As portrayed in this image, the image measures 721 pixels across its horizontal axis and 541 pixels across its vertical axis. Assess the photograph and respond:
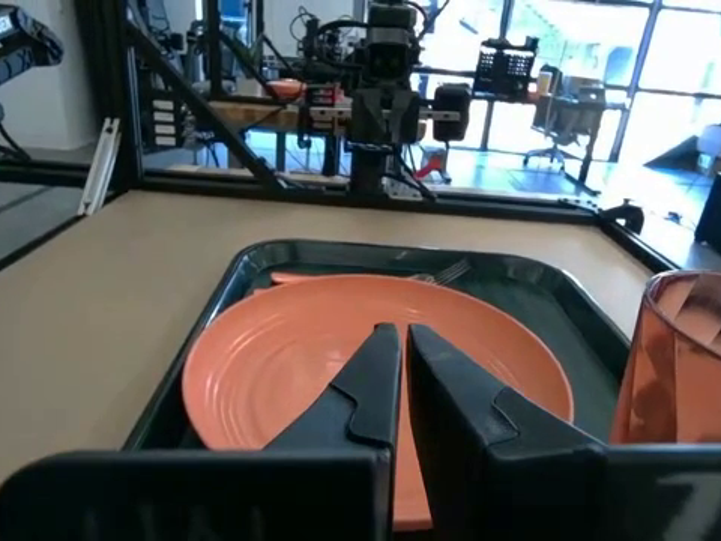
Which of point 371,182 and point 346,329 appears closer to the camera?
point 346,329

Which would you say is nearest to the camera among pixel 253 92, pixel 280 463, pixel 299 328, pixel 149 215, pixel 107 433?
pixel 280 463

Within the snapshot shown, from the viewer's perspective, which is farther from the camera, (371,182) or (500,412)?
(371,182)

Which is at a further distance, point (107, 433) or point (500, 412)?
point (107, 433)

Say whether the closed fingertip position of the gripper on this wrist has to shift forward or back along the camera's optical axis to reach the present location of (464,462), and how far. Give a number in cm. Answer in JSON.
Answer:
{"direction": "back", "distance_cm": 4.4}

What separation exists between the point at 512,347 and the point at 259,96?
2.098m

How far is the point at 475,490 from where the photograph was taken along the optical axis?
0.061 m

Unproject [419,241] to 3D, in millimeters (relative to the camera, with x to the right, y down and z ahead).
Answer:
(84, -41, 688)

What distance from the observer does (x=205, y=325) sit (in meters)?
0.389

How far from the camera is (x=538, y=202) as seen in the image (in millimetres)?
850

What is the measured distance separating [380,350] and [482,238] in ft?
2.140

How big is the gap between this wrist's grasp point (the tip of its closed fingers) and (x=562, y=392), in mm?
247

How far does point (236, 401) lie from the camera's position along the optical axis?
0.323 metres

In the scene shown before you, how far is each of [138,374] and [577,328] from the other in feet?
1.300

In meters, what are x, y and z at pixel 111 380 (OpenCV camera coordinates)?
(-0.181, 0.081, 0.355)

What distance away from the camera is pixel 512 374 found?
36.0 cm

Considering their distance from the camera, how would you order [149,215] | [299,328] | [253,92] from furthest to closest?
[253,92]
[149,215]
[299,328]

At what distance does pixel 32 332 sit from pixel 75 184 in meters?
0.492

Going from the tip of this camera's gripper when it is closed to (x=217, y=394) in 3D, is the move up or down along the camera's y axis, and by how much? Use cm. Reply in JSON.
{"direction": "down", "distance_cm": 6.2}

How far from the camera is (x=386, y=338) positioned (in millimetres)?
96

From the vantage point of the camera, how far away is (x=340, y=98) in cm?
56.9

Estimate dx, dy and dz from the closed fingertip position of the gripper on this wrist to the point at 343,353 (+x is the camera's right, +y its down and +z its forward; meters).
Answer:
(-0.025, 0.048, 0.283)

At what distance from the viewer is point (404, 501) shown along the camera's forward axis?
0.251 m

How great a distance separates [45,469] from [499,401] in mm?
55

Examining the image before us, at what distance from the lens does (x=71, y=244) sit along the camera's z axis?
57.8 cm

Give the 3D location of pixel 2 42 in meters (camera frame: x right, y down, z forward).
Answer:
(-0.542, -0.344, 0.736)

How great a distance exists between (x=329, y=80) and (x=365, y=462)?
1.890 feet
